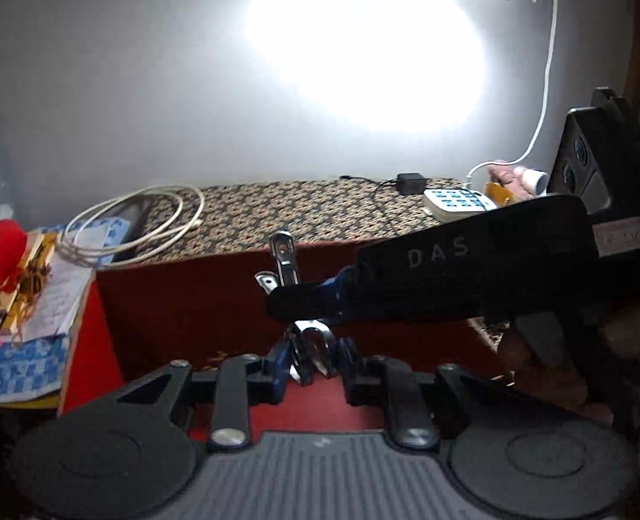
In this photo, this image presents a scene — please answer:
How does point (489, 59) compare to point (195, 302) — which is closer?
point (195, 302)

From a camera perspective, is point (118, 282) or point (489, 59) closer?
point (118, 282)

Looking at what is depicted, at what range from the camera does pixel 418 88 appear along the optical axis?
0.634m

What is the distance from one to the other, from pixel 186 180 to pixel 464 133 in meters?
0.681

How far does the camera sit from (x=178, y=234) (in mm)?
457

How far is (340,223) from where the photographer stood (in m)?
0.566

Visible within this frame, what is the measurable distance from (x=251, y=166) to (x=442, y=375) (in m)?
0.628

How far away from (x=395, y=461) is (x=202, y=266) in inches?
9.60

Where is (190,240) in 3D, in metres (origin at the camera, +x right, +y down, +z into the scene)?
(-0.200, -0.030, 0.472)

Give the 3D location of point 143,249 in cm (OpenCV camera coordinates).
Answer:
(-27.1, -1.7, 44.2)

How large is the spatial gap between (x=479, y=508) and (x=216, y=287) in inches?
10.64

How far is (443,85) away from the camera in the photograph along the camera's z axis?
0.642 m

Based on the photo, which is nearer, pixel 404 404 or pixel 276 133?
pixel 404 404

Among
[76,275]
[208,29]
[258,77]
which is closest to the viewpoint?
[76,275]

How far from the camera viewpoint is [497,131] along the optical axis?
0.755m

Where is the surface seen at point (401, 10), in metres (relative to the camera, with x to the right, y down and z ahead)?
(0.168, -0.528, 0.512)

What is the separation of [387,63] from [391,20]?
0.100m

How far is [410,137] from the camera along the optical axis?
2.306 feet

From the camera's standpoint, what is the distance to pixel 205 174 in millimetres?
621

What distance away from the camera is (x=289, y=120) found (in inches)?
24.03

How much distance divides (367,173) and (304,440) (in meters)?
0.724

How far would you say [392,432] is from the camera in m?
0.062

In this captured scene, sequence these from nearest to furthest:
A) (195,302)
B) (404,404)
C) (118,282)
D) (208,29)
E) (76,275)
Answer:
(404,404) < (118,282) < (195,302) < (76,275) < (208,29)
